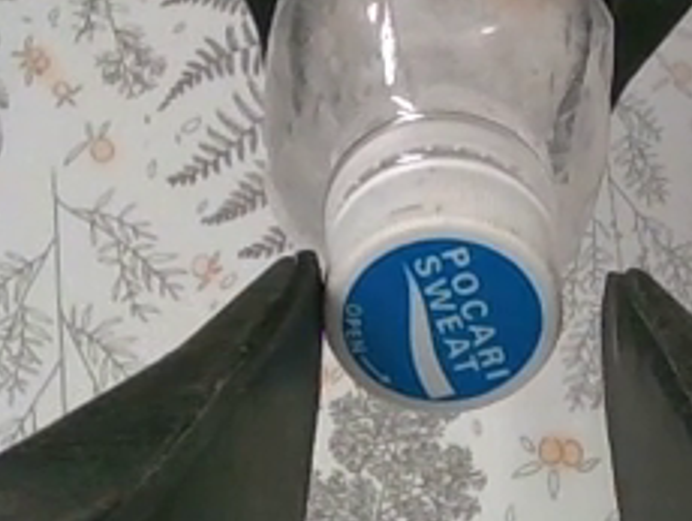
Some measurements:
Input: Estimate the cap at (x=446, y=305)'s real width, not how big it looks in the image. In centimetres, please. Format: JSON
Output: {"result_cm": 2.7}
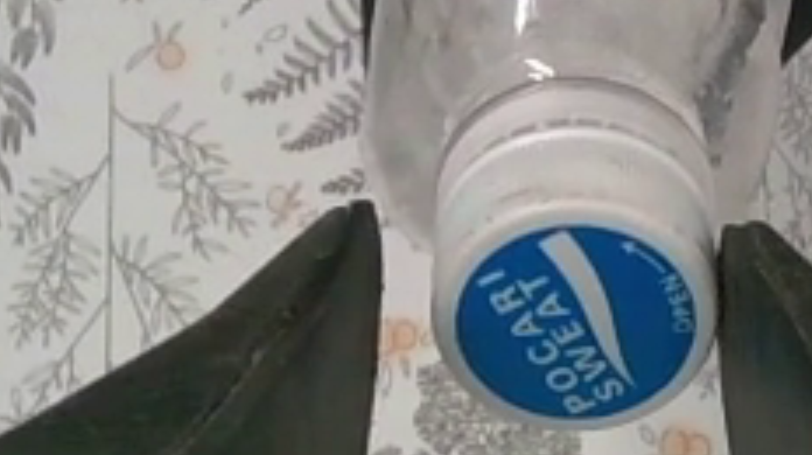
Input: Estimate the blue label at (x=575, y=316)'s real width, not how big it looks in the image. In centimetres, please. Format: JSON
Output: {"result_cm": 2.4}
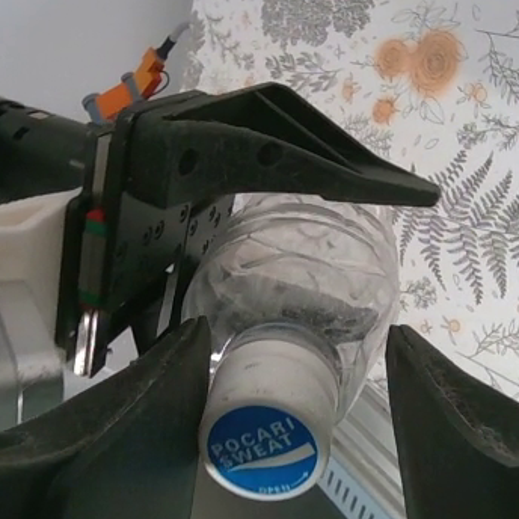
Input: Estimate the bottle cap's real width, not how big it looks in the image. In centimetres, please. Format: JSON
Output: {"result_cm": 2.7}
